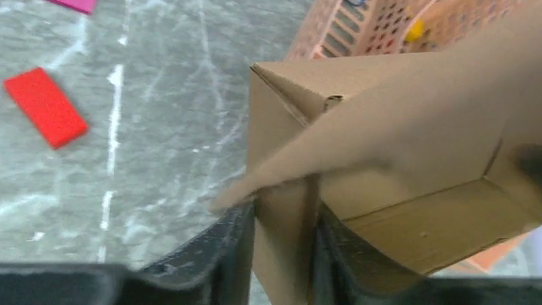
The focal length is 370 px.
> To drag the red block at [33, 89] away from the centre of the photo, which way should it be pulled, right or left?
left
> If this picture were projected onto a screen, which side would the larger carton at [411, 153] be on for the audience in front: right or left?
right
